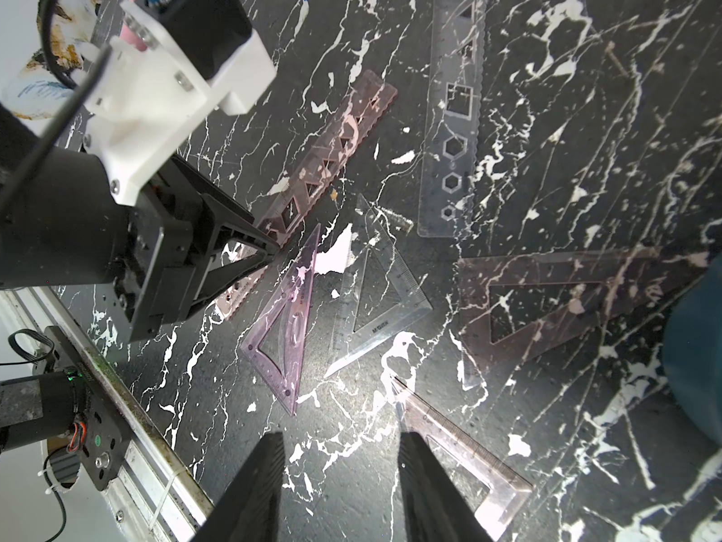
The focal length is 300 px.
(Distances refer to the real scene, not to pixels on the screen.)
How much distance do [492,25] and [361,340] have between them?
19.8cm

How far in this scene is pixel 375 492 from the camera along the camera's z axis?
0.628 feet

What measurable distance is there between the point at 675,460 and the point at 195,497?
1.046 ft

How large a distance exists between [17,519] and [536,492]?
23.21 inches

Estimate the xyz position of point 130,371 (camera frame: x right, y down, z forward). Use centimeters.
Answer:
(-23.9, 9.7, 29.7)

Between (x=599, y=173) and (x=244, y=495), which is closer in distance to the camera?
(x=244, y=495)

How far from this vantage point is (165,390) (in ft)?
0.901

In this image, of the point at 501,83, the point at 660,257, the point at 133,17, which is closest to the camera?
the point at 133,17

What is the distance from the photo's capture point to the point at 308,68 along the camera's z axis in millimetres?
240

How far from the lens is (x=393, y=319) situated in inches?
7.71

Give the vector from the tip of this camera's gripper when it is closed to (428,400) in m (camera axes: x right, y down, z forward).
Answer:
(0.046, 0.021, 0.090)

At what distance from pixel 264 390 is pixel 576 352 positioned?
0.203m

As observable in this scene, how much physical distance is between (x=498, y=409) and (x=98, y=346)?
15.92 inches

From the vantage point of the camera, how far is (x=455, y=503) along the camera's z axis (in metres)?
0.067

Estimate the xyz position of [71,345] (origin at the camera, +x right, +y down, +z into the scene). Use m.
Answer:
(-0.347, 0.083, 0.339)

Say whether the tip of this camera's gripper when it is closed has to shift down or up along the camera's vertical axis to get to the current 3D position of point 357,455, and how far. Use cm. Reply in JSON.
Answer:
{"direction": "down", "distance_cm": 6.2}

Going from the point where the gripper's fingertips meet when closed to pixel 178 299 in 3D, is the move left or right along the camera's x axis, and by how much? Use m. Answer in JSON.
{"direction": "left", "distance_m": 0.091}

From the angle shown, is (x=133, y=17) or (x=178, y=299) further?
(x=178, y=299)

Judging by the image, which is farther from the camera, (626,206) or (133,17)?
(626,206)

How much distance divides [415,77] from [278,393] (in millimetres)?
229

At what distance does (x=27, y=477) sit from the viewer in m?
0.348

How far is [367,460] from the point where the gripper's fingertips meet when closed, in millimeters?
119

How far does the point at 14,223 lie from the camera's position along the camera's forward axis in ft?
0.358

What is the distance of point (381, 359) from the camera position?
19.7 cm

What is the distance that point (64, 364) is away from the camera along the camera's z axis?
0.324 m

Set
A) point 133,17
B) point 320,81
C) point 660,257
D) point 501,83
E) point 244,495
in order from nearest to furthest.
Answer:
point 244,495 → point 133,17 → point 660,257 → point 501,83 → point 320,81

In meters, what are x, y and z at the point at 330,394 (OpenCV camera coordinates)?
(-0.022, 0.080, 0.209)
